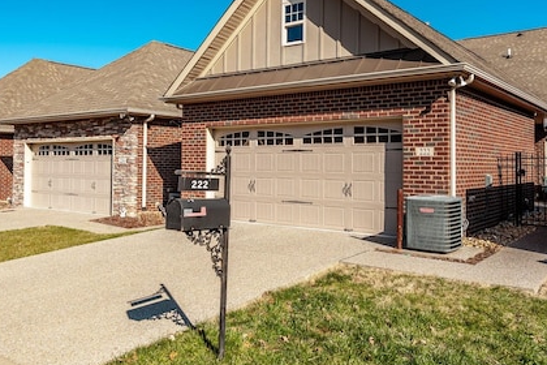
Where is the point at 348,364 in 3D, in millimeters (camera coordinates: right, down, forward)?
(644, 1541, 4247)

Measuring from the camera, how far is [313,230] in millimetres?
11188

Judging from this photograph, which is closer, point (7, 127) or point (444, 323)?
point (444, 323)

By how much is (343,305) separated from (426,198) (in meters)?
3.52

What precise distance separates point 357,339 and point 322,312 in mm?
858

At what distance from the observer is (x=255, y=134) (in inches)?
484

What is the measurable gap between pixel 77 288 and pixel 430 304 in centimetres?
476

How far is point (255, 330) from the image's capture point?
5102mm

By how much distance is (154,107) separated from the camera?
1497cm

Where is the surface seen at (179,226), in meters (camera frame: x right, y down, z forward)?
(-0.75, 0.34, 3.99)

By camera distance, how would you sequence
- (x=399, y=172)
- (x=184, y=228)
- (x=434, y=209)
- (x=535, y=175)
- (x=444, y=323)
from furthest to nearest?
(x=535, y=175) → (x=399, y=172) → (x=434, y=209) → (x=444, y=323) → (x=184, y=228)

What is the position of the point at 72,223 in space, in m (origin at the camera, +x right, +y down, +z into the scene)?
(-5.52, 1.10, 13.84)

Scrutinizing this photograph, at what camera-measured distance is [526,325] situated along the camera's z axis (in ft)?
16.2

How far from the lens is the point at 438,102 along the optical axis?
9124mm

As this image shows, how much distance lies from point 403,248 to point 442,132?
2305mm

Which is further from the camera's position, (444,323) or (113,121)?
(113,121)

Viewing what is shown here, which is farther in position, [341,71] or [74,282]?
[341,71]

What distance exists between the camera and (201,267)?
7.97 m

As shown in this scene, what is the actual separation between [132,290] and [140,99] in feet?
30.7

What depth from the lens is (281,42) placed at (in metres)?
11.9

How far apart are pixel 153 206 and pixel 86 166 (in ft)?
9.81

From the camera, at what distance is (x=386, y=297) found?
6031mm

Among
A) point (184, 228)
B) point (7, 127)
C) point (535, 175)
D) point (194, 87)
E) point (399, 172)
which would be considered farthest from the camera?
point (7, 127)
